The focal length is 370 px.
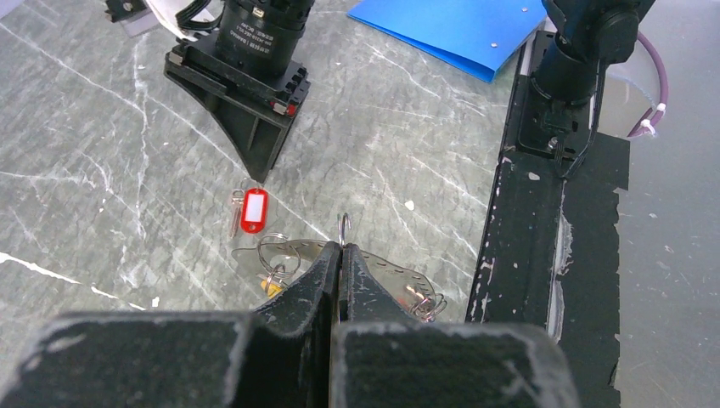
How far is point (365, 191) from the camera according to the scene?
0.37 metres

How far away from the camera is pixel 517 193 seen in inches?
14.14

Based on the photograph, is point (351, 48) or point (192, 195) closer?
point (192, 195)

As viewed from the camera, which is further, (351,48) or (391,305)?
(351,48)

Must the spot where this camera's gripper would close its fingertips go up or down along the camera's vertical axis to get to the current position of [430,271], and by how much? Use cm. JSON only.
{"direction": "down", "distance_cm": 4.0}

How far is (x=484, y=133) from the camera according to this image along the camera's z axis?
1.310 ft

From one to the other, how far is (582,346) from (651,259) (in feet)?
0.36

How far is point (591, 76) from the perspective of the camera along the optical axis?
36.6 centimetres

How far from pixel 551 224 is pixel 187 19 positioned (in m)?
0.35

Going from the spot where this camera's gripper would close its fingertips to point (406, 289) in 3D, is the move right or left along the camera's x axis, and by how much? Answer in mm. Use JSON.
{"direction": "right", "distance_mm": 47}

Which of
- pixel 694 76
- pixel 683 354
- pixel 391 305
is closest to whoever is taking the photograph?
pixel 391 305

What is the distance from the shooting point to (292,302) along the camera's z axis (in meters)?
0.09

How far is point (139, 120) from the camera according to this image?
419 mm

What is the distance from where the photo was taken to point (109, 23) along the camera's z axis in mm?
508

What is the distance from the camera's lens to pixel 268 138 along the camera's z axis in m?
0.32

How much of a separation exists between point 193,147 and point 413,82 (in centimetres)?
26.4

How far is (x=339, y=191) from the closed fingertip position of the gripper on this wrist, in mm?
220

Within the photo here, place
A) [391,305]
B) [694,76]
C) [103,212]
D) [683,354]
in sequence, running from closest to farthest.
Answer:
[391,305] → [683,354] → [103,212] → [694,76]

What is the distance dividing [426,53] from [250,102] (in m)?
0.27

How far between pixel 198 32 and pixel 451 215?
265 millimetres

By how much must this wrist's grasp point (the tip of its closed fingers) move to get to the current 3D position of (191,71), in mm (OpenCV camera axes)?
(-119, -117, 122)

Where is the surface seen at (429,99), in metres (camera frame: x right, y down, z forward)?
(0.082, -0.125, 0.426)

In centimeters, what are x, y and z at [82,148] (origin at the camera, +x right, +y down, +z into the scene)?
(-30.5, -6.4, 40.0)

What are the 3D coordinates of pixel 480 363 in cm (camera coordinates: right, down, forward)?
(1.0, 1.3, 3.1)

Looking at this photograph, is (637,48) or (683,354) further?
(637,48)

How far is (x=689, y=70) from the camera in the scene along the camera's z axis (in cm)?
43.6

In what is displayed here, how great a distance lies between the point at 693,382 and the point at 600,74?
0.920 ft
